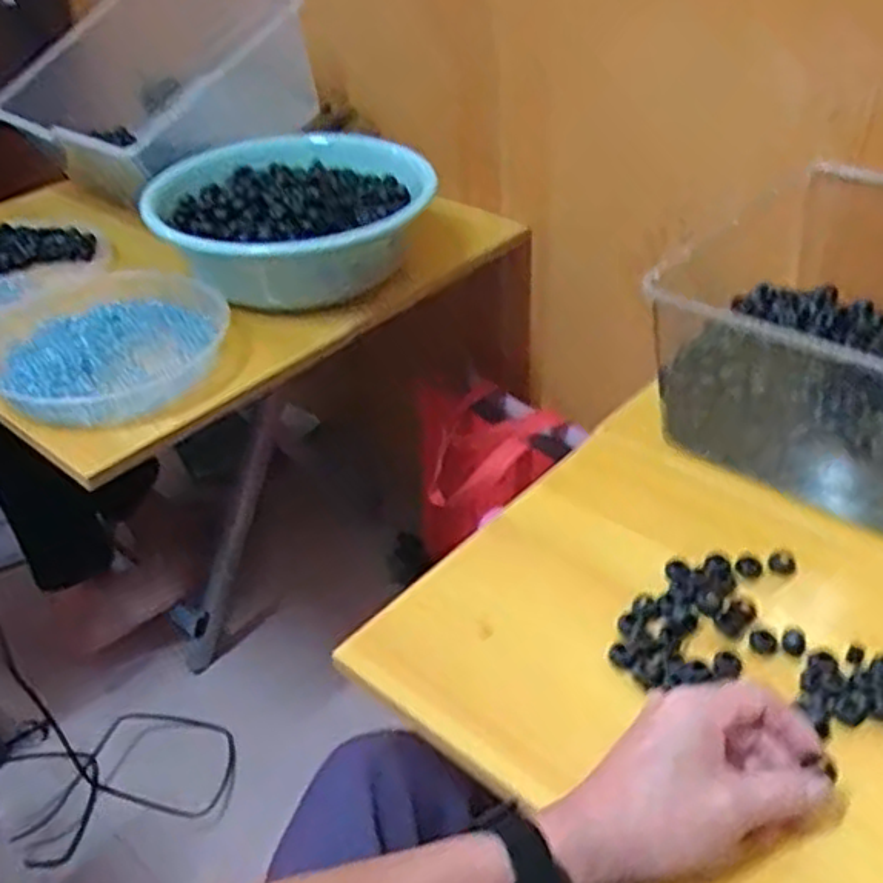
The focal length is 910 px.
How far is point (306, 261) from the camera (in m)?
0.949
